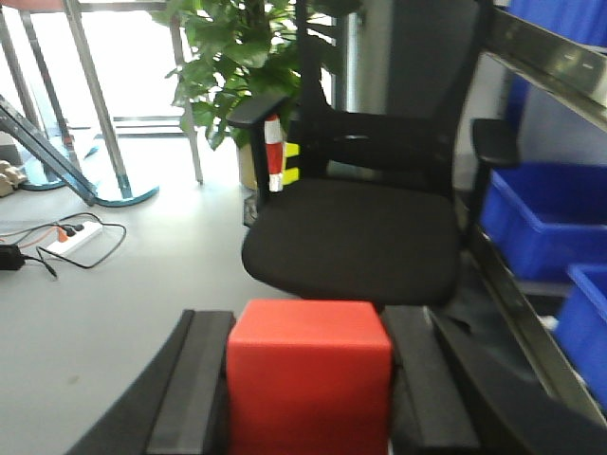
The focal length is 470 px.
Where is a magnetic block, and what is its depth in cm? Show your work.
Pixel: (310, 360)
Opposite edges: (228, 377), (390, 377)
Apparent size = 390 - 228 = 162 px
Physical size: about 3.0 cm
Depth = focal length * physical size / apparent size = 470 * 3.0 / 162 = 8.7 cm
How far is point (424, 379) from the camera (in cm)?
8.2
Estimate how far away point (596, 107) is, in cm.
79.5
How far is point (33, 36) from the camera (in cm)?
184.0
